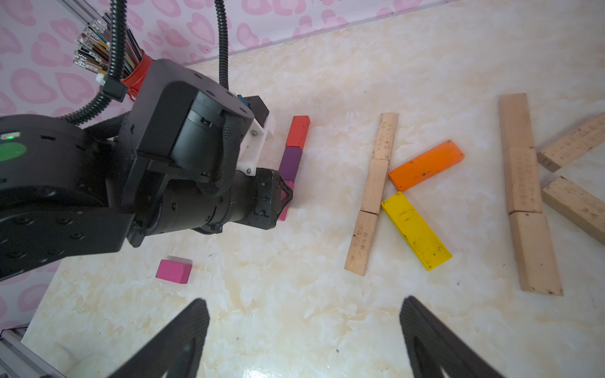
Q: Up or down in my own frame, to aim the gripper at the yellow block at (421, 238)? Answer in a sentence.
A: Move down.
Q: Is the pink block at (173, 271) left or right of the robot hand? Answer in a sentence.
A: Pretty sure it's left.
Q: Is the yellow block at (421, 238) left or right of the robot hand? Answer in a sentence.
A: Pretty sure it's right.
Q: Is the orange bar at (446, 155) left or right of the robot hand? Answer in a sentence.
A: Pretty sure it's right.
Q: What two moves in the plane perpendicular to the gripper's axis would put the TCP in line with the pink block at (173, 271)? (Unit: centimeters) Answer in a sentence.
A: Go 22 cm left and 19 cm down.
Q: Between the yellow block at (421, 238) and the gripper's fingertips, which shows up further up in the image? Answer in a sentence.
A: The yellow block at (421, 238) is further up in the image.
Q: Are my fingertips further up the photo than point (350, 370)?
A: Yes.
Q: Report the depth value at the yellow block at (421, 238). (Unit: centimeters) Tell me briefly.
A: Around 25 cm.
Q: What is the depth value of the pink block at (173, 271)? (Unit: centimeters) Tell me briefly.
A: Looks like 36 cm.
